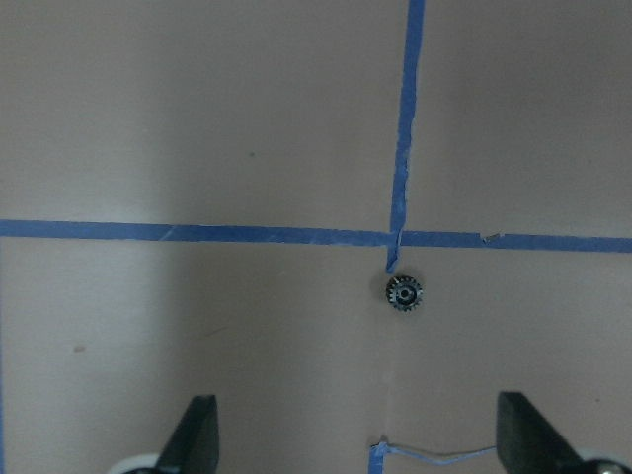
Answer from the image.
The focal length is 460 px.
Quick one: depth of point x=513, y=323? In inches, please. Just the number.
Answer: 11.9
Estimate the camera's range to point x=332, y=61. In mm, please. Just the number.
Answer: 257
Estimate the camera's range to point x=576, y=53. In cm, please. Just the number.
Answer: 26.8
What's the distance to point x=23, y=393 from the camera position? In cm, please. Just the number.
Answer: 28.3
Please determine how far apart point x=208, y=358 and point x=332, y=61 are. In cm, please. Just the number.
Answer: 19.3
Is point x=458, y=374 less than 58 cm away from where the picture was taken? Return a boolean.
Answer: True
